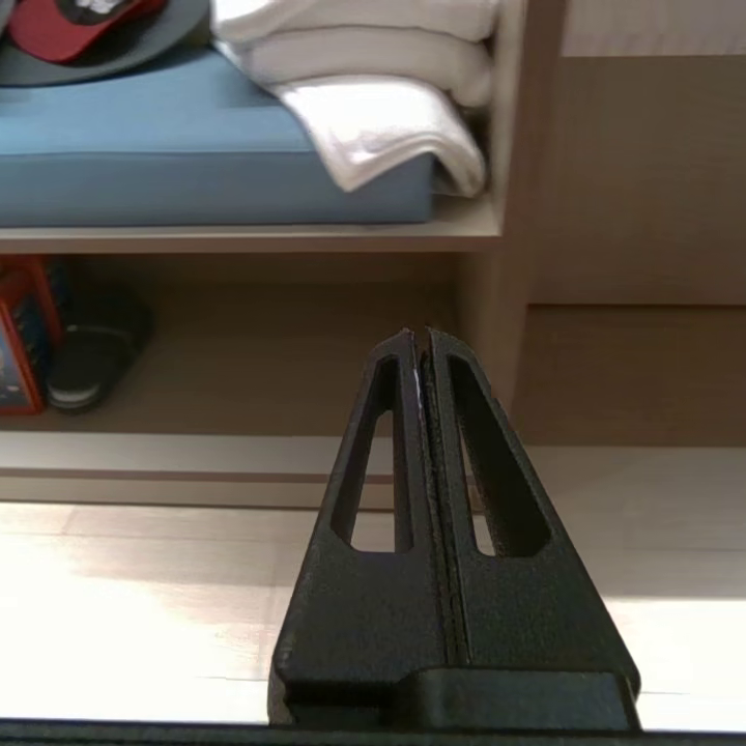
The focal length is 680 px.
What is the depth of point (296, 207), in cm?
69.2
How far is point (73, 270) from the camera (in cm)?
116.2
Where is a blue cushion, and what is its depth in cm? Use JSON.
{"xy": [167, 146], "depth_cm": 67.6}
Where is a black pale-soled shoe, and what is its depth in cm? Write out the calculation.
Position in the image: (107, 327)
Edges: (65, 336), (128, 366)
Size in the image = √((128 − 65)² + (366 − 336)²) = 70 px
Physical size ≈ 10.6 cm
Depth = focal length × physical size / size in the image = 680 × 10.6 / 70 = 103.0 cm
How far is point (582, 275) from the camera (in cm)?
127.0
